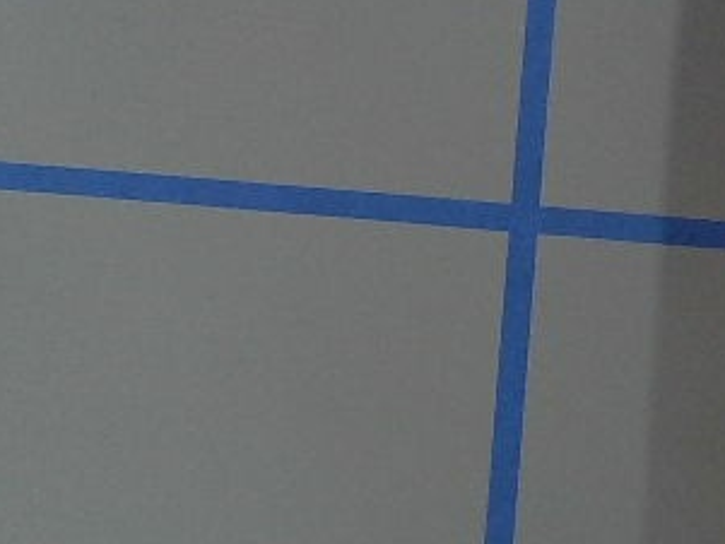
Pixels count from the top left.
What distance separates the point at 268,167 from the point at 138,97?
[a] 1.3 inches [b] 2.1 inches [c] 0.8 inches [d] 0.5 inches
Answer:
b
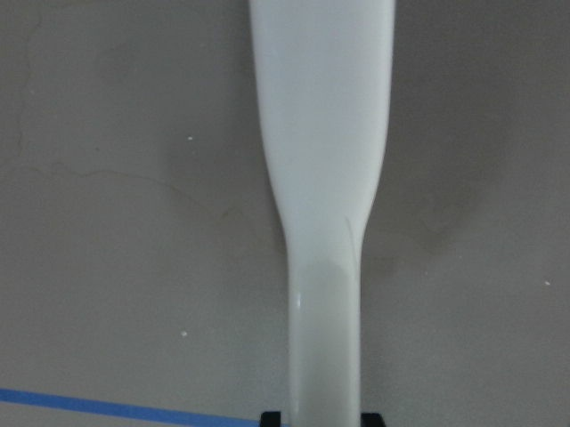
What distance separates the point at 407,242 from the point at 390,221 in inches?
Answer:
0.5 inches
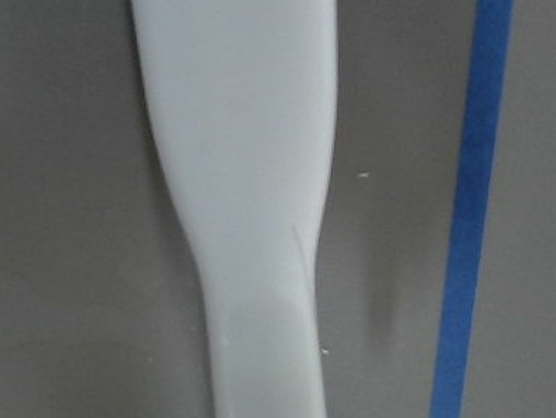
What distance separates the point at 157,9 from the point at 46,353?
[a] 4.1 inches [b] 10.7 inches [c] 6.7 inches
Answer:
a
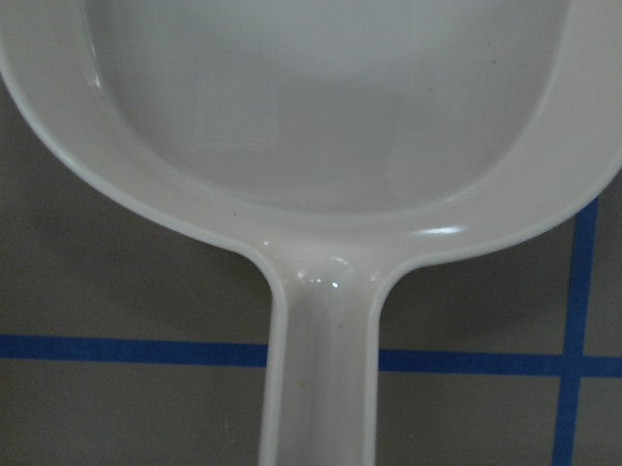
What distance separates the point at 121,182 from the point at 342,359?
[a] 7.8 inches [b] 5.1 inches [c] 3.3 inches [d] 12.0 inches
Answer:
c
